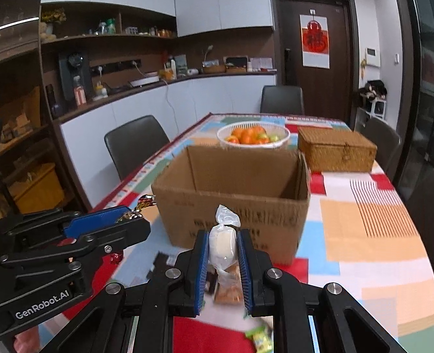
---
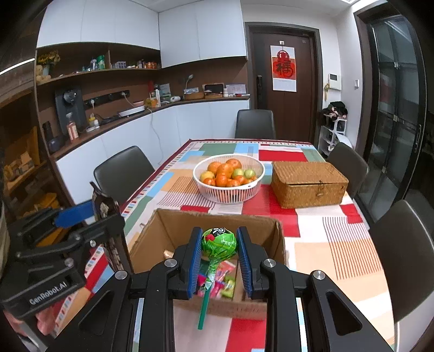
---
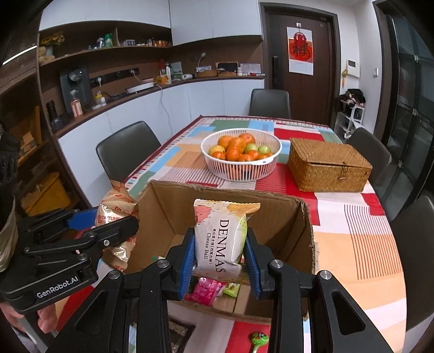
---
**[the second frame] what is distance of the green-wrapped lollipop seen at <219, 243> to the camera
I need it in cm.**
9.6 cm

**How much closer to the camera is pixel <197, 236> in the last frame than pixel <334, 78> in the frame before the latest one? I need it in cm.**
130.2 cm

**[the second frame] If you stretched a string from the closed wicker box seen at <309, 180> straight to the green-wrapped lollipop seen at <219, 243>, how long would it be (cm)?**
45.1 cm

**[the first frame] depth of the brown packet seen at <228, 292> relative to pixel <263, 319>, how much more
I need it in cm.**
4.3 cm

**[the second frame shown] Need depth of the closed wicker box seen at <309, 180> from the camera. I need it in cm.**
45.2 cm

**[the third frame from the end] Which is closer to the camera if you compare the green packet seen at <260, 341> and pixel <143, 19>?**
The green packet seen at <260, 341>

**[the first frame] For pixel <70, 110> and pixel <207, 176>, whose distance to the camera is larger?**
Pixel <70, 110>

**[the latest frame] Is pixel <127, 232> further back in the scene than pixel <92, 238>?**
Yes

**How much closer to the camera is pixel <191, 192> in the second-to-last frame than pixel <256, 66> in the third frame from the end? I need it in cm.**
129.1 cm

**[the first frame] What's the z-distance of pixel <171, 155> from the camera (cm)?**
73.5 cm

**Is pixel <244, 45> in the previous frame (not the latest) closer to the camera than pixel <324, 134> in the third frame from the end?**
No

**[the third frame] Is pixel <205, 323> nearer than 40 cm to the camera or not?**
Yes

